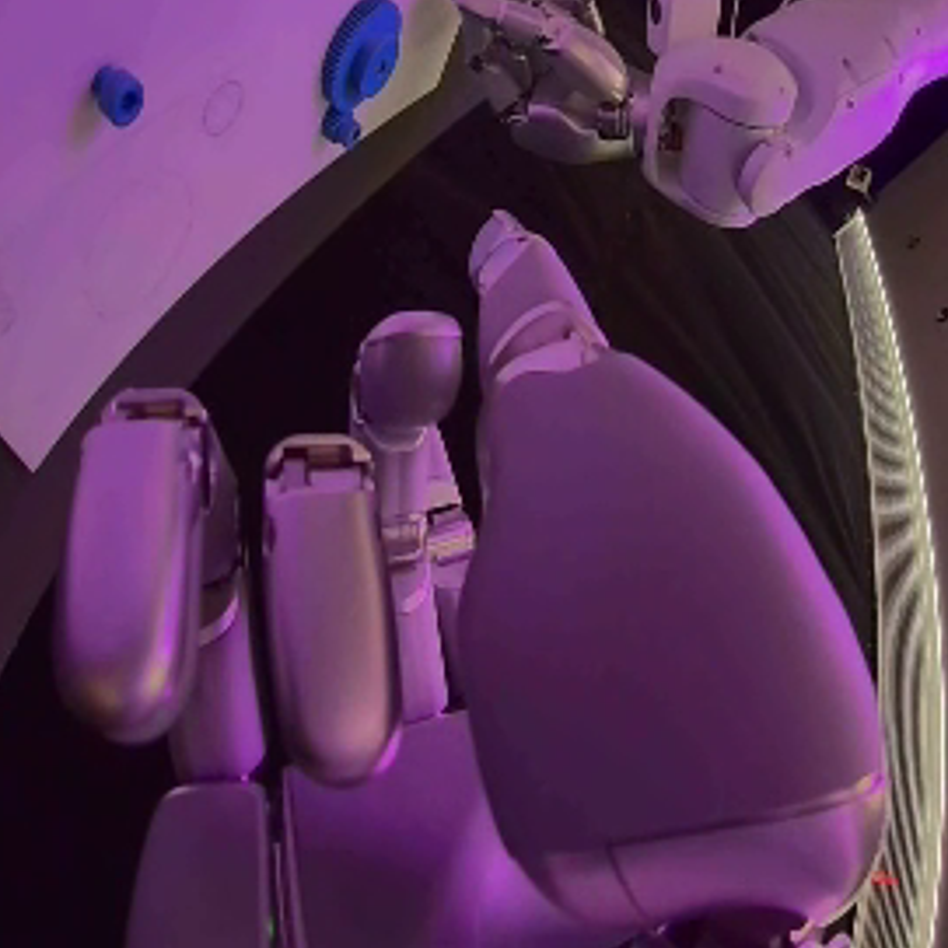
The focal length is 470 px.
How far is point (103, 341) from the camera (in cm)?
16.8
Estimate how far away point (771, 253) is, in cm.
170.2
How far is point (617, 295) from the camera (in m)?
1.004
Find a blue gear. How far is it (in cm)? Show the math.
Position in the image: (362, 54)
Edge pixels: (323, 123), (392, 5)
Span in pixels = √((392 − 323)² + (123 − 5)²) = 137 px
Actual span ≈ 7.1 cm
Distance from the camera = focal length × actual span ÷ span in pixels = 470 × 7.1 ÷ 137 = 24.4 cm
